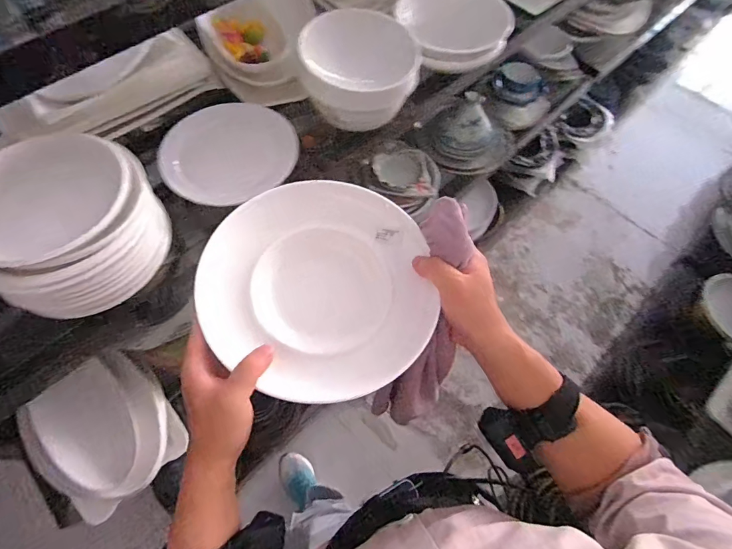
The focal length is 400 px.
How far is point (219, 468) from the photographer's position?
0.352 metres

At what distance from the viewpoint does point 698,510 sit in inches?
12.83

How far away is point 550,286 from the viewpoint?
1799 mm

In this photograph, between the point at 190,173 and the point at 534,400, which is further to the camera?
the point at 190,173

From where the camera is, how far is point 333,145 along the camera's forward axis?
0.993 metres

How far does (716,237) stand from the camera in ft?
5.866

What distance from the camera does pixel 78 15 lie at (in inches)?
19.32

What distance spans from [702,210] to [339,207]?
231.1 centimetres

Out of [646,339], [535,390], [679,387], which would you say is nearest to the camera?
[535,390]

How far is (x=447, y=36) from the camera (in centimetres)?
107.7

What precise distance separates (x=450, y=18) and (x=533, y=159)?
2.867 ft

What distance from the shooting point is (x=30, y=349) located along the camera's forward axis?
116.9 cm

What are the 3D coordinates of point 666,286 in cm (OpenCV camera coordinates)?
(130.1, 5.2, 173.3)

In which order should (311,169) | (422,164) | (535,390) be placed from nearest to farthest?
(535,390), (311,169), (422,164)

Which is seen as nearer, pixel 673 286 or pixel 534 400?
pixel 534 400

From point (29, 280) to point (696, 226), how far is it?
102.81 inches

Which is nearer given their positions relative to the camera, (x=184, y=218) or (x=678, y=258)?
(x=184, y=218)

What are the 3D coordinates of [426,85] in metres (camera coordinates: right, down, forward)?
(0.170, -0.536, 1.123)

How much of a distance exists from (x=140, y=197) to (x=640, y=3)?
203.5 centimetres

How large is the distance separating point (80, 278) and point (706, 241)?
2341mm

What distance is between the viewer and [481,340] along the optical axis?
412mm

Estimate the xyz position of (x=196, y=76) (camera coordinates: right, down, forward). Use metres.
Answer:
(-0.354, -0.416, 0.830)

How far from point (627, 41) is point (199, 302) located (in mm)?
2108
